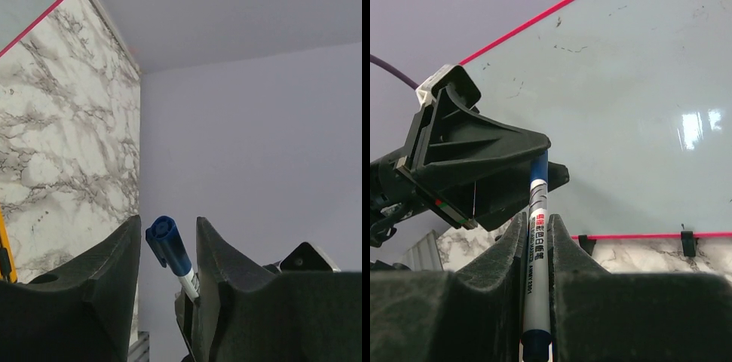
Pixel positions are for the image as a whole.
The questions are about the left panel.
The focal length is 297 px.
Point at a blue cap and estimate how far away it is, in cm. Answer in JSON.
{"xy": [167, 244], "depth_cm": 13.0}
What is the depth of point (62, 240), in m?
0.454
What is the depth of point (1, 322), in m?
0.039
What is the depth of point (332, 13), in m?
0.679
